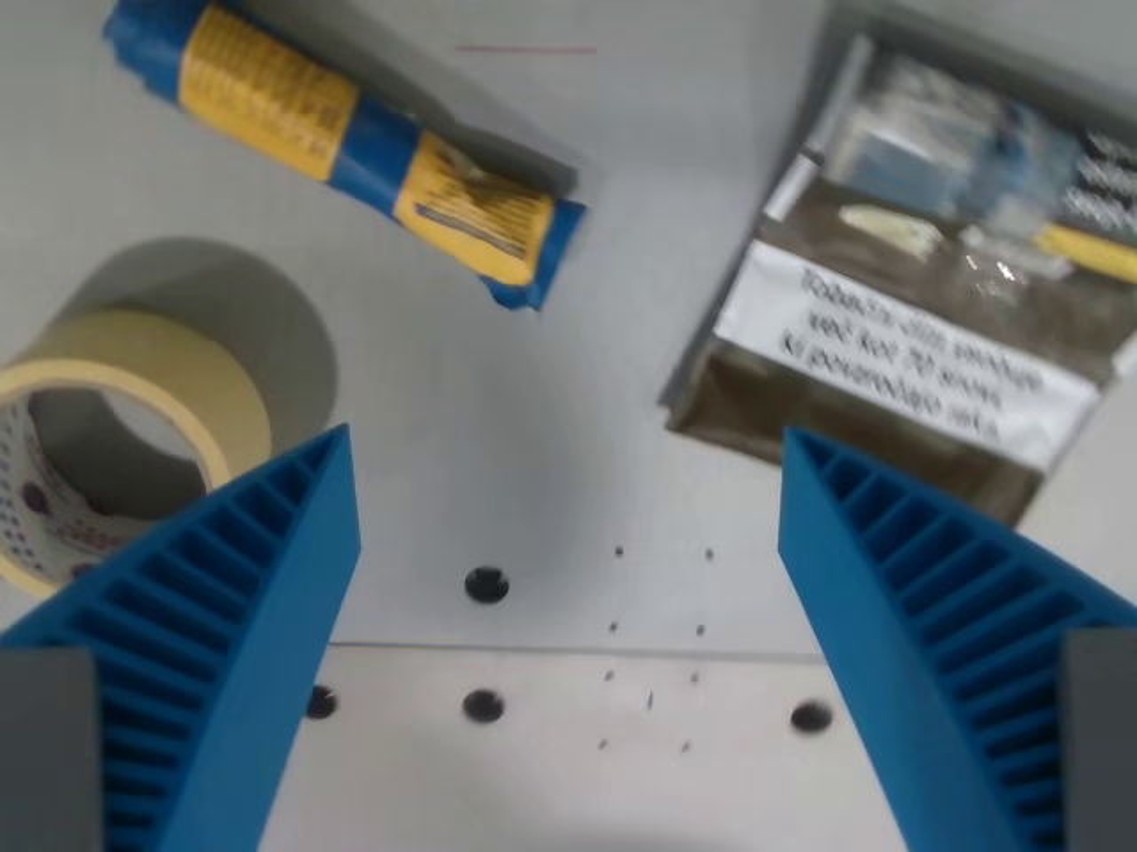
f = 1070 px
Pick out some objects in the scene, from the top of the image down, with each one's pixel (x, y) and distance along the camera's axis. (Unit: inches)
blue yellow tube: [251, 86]; 12.5 in
beige masking tape roll: [50, 535]; 15.3 in

